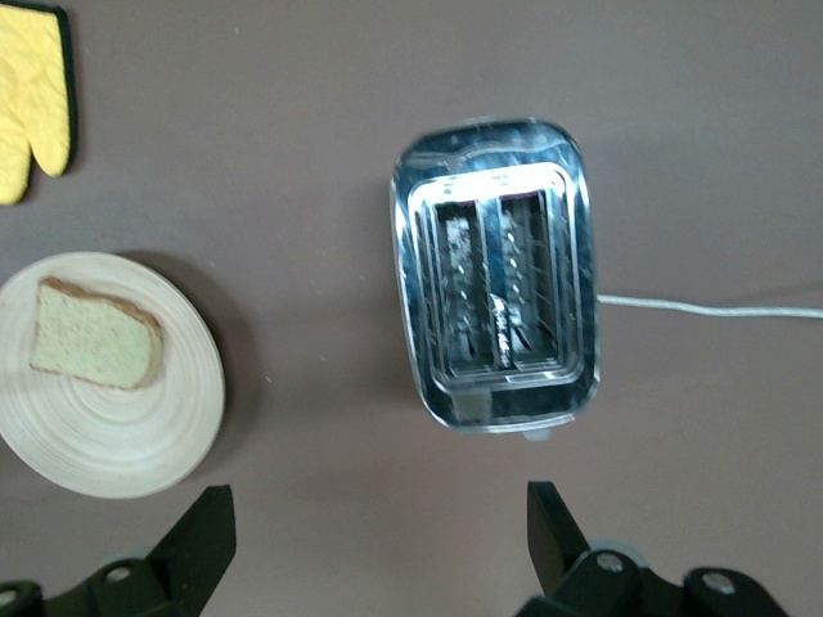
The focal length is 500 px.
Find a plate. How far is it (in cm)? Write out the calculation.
Position in the image: (104, 442)
Endpoints: (112, 255), (112, 496)
Apparent size = 496 − 255 = 241 px
Actual size ≈ 29.8 cm
Distance from the camera = focal length × actual size / apparent size = 500 × 29.8 / 241 = 61.8 cm
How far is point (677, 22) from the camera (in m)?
0.511
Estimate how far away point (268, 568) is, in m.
0.655
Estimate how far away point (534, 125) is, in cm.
37.0
